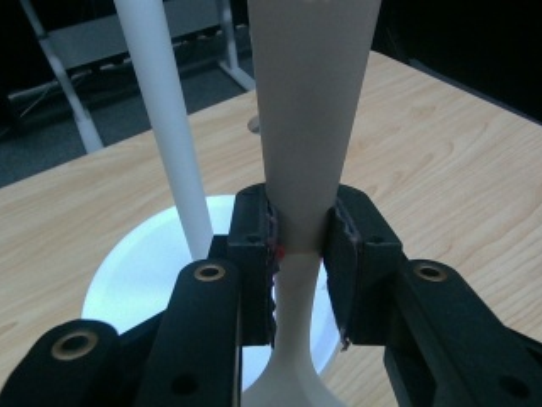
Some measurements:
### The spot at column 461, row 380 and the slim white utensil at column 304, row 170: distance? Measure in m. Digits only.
0.048

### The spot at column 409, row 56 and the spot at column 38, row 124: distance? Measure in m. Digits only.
1.554

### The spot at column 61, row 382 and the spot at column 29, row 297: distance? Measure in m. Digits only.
0.323

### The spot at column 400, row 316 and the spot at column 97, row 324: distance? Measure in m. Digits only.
0.058

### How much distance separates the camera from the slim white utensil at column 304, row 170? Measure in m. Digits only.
0.080

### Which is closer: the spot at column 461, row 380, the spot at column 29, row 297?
spot at column 461, row 380

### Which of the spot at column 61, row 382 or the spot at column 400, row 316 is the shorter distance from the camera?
spot at column 61, row 382

